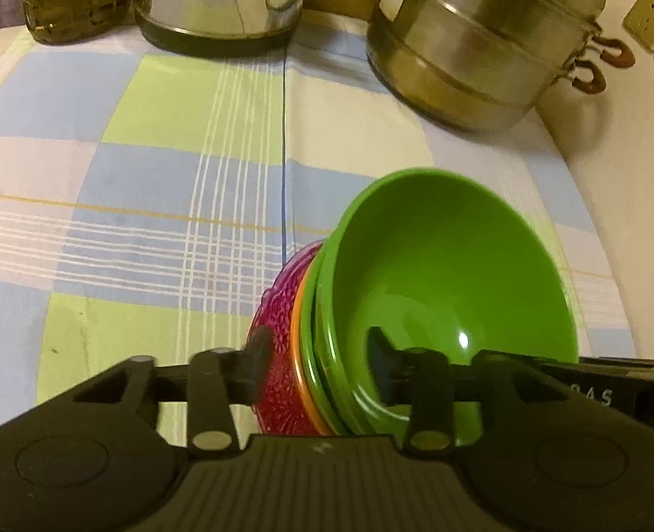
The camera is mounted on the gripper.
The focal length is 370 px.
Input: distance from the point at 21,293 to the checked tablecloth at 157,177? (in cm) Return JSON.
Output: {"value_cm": 15.3}
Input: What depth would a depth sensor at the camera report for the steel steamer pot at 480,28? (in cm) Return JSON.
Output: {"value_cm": 30.4}
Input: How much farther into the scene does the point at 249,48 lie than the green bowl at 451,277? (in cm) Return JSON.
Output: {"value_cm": 17.3}
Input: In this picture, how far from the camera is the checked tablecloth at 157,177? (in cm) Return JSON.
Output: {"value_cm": 29.0}
